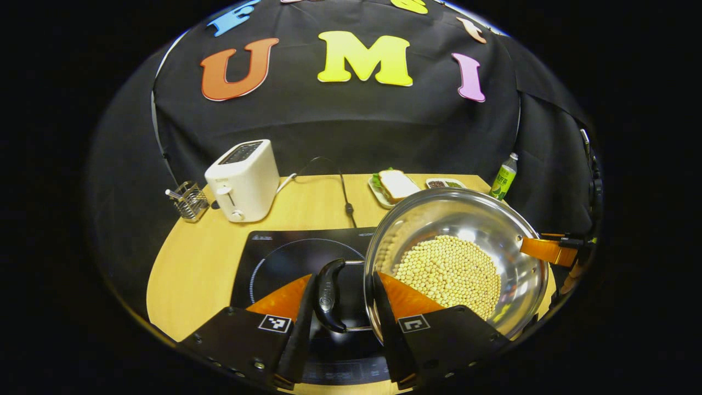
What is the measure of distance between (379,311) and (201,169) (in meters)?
0.811

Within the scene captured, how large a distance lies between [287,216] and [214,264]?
0.733 feet

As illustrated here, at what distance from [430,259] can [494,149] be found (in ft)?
2.916

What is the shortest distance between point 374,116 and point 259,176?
1.445 feet

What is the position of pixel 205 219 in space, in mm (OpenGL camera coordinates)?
(-399, -61, -362)

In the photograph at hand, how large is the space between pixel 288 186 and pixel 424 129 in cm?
55.0

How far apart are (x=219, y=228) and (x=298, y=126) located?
0.436 metres

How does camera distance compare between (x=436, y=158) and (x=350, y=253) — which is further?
(x=436, y=158)

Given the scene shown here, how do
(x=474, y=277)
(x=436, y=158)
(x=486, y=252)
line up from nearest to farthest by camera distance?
(x=474, y=277), (x=486, y=252), (x=436, y=158)

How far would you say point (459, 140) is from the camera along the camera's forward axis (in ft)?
2.018

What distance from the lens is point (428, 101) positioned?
0.506 meters

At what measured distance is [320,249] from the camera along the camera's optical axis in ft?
0.893

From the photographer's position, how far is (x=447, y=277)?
0.174m

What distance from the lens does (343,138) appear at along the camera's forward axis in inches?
22.90

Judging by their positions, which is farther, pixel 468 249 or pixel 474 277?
pixel 468 249

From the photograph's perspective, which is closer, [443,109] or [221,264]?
[221,264]

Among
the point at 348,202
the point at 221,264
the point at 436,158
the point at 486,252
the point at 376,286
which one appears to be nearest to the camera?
the point at 376,286

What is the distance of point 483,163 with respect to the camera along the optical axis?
68.7cm

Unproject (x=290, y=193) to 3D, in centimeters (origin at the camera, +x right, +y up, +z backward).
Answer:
(-17.1, 2.3, -48.7)

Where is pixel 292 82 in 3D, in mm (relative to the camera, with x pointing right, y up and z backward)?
(-186, 439, -429)

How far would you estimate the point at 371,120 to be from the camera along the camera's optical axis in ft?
1.812

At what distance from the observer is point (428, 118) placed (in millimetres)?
552

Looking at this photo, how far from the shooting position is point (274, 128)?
51.6 centimetres
